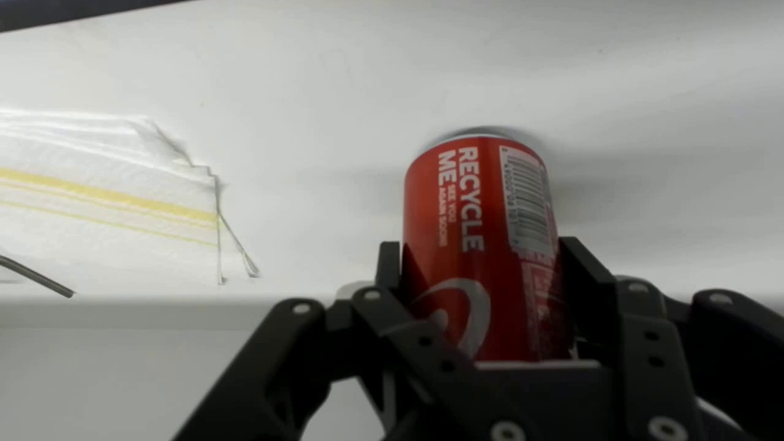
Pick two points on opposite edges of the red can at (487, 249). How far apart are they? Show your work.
Real size ≈ 5.2 cm
Endpoints: (402, 262), (557, 239)
Size in pixels = sqrt((557 - 402)^2 + (262 - 239)^2) = 157 px
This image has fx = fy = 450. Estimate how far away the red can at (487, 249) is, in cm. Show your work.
Depth = focal length * real size / size in pixels = 450 * 5.2 / 157 = 14.9 cm
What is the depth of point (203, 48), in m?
0.15
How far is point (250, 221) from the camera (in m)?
0.25
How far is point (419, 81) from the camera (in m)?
0.15
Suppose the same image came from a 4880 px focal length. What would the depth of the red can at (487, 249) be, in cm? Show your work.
Depth = focal length * real size / size in pixels = 4880 * 5.2 / 157 = 161.6 cm
